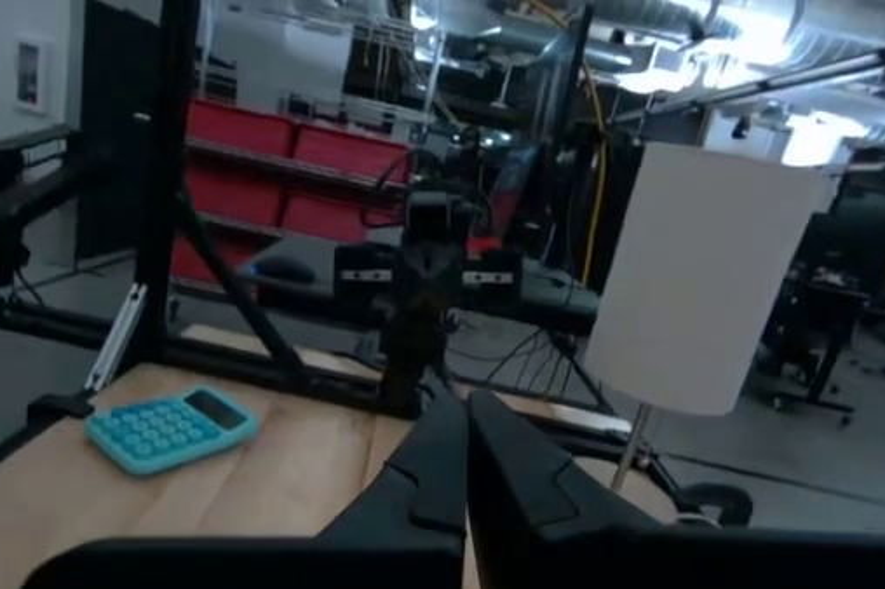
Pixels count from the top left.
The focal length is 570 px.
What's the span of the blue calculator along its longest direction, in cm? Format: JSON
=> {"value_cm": 15.6}
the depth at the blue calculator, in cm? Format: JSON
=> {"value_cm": 56.4}
